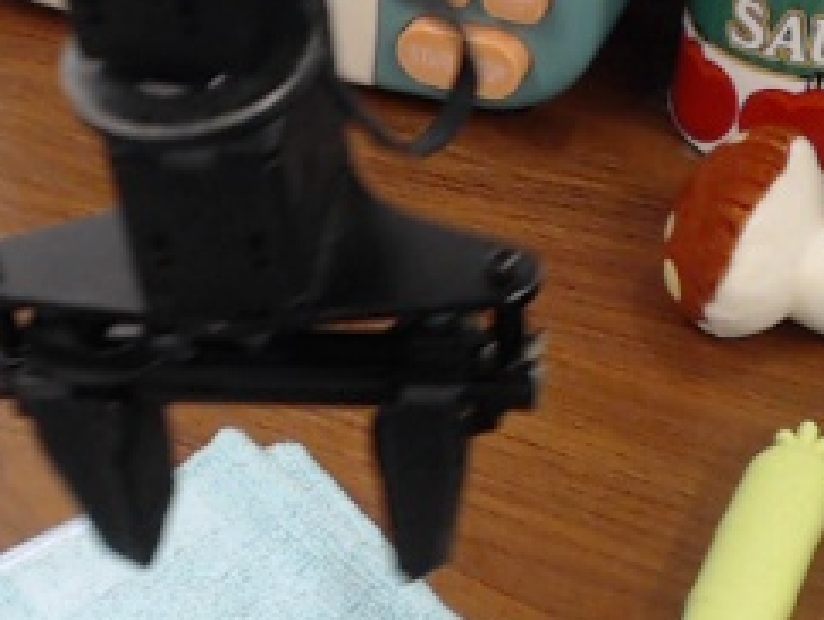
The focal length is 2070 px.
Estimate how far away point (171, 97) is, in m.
0.31
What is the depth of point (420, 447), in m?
0.36
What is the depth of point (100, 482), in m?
0.38
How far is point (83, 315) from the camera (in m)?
0.36
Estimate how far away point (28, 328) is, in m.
0.36
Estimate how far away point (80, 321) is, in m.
0.36
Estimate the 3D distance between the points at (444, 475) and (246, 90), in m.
0.08
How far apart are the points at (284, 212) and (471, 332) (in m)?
0.04
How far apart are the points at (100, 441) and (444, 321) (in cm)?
6.6
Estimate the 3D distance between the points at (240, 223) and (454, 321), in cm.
4.4
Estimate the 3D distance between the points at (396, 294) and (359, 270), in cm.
0.9
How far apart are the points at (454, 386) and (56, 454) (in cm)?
7.6
